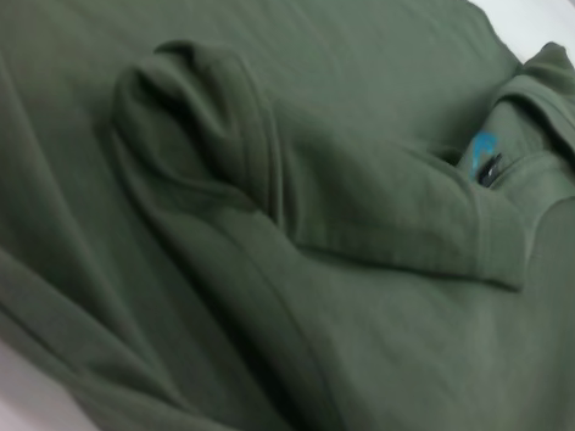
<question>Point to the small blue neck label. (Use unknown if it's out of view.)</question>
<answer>(480, 154)</answer>
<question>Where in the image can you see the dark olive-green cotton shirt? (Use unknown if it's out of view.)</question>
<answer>(322, 63)</answer>
